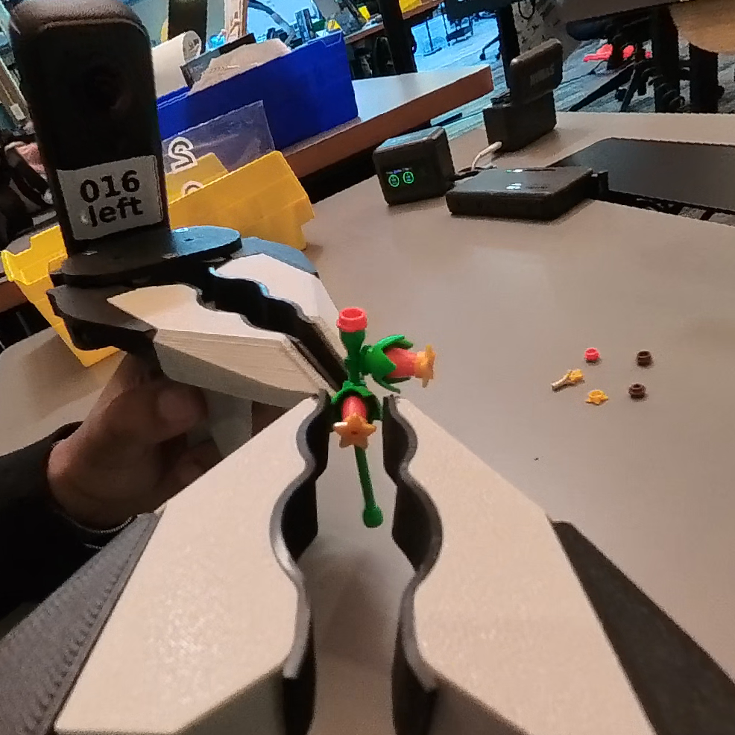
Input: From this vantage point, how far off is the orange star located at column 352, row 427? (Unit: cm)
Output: 14.2 centimetres
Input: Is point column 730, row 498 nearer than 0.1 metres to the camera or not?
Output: Nope
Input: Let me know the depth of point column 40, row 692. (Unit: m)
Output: 0.062 metres
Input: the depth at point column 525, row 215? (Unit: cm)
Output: 53.5 centimetres
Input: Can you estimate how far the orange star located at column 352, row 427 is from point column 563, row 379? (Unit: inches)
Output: 8.2 inches
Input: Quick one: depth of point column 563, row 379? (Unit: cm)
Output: 32.1 centimetres
